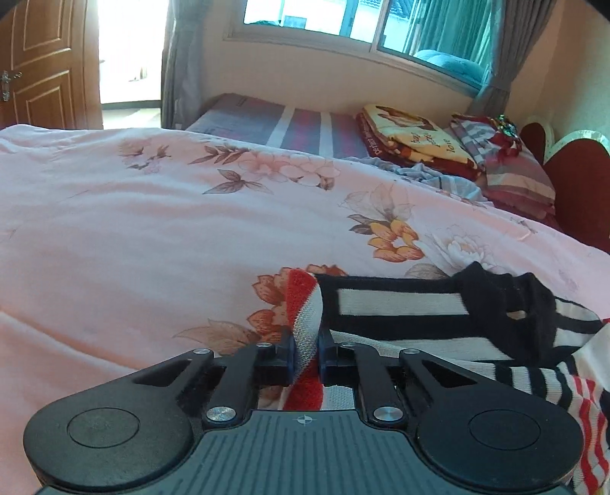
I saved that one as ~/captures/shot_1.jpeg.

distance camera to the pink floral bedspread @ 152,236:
20.1cm.
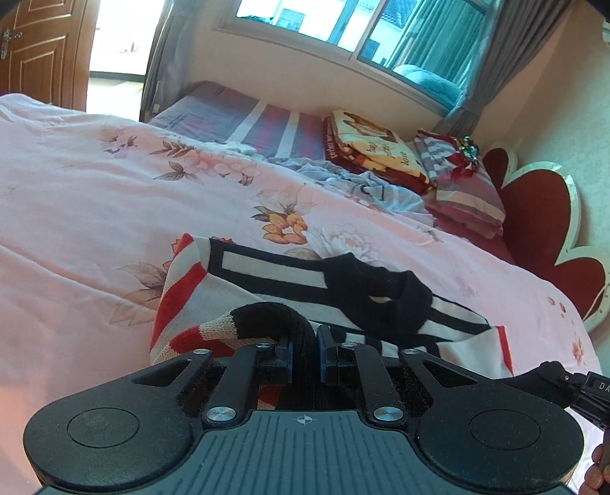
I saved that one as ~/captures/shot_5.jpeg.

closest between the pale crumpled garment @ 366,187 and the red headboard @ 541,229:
The pale crumpled garment.
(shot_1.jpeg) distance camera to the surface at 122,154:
27.5cm.
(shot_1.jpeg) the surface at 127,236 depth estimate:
19.6cm.
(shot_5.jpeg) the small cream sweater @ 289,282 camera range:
28.5cm.
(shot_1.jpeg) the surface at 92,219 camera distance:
19.9cm.
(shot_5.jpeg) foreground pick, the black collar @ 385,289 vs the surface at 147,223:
The surface at 147,223.
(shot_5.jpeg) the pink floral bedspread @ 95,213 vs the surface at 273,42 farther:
The surface at 273,42.
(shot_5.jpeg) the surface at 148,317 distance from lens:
21.0cm.
